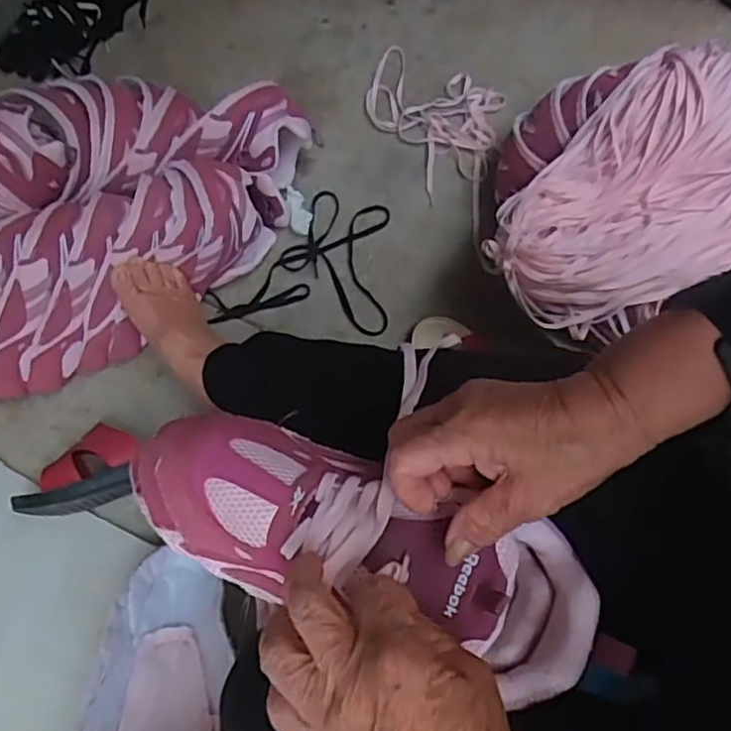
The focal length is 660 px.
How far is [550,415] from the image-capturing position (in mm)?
309

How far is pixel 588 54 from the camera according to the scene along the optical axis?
1.051 metres

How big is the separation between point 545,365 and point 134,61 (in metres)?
0.712

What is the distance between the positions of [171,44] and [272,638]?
0.874 meters

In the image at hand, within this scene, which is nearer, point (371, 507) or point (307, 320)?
point (371, 507)

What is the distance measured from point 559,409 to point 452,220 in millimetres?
611

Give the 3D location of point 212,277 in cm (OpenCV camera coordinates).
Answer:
(-18.6, -10.8, 79.4)

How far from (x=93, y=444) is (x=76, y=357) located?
11.0cm

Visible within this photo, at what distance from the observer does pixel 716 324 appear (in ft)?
0.974

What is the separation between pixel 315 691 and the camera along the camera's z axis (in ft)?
0.950

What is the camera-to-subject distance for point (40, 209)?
28.94 inches

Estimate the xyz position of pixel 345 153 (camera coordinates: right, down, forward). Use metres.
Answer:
(-0.028, -0.295, 0.896)

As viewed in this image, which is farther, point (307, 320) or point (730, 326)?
point (307, 320)

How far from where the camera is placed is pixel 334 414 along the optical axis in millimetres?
601

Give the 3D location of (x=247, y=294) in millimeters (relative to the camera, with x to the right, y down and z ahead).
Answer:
(-156, -95, 861)

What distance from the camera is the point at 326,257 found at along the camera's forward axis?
858 millimetres

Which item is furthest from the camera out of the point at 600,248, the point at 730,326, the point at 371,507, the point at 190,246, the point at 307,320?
the point at 307,320

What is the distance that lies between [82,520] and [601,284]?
615 mm

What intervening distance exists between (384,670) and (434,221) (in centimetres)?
69.2

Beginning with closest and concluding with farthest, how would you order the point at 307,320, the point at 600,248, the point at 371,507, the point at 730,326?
the point at 730,326 → the point at 371,507 → the point at 600,248 → the point at 307,320

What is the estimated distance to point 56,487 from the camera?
27.07 inches

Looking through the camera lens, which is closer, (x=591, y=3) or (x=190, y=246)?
(x=190, y=246)

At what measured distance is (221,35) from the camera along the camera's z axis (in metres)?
0.905
